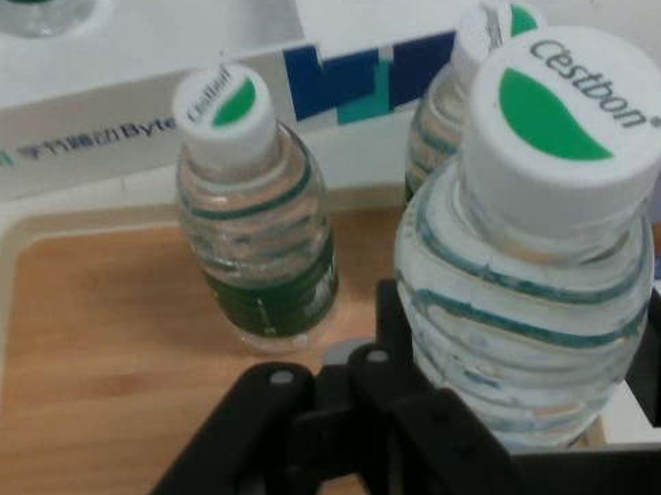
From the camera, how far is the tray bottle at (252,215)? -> 31.3 cm
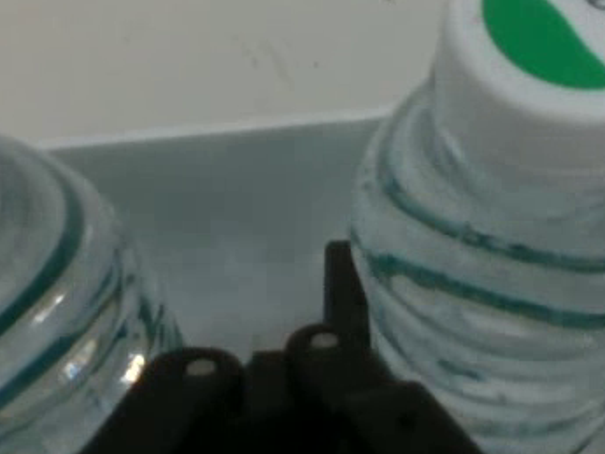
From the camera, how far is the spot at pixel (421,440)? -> 11.2 cm
